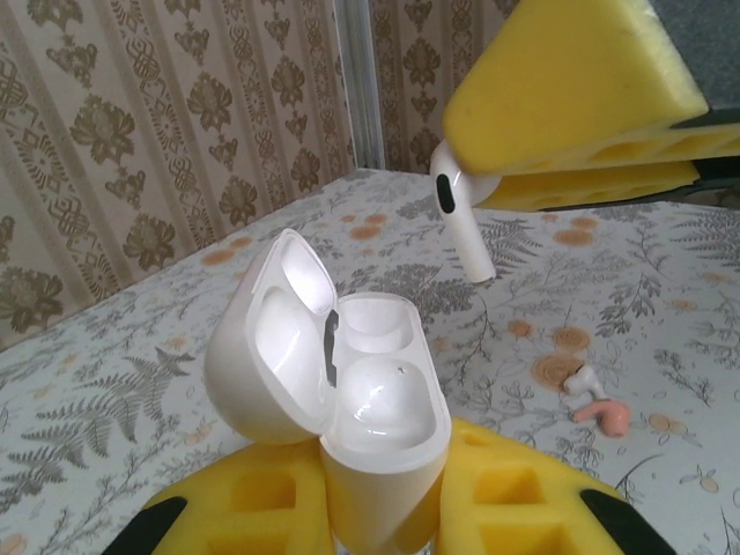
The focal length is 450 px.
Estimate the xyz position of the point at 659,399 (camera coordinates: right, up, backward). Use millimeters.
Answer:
(184, -78, -288)

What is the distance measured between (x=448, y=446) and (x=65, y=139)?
1.778 ft

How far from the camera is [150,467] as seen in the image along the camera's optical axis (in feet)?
0.945

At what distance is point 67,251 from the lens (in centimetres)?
48.6

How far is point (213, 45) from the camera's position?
0.569 m

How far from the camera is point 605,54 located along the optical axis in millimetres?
66

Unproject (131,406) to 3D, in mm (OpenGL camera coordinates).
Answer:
(-185, -97, -340)

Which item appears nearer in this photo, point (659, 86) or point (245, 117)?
point (659, 86)

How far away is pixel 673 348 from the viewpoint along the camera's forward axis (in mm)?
325

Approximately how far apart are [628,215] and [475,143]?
0.512m

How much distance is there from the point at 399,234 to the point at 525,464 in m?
0.483

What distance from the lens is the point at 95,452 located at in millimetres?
304

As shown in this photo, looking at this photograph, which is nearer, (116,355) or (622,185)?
(622,185)

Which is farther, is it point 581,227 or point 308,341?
point 581,227

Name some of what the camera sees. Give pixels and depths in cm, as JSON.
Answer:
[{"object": "white earbud", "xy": [460, 208], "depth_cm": 9.0}, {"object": "open white charging case", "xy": [347, 382], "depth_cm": 7.7}, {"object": "floral table", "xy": [139, 382], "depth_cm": 36.3}]

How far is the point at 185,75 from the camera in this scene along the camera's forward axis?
549mm

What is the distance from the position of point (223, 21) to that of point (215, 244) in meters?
0.287

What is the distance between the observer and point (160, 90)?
529mm
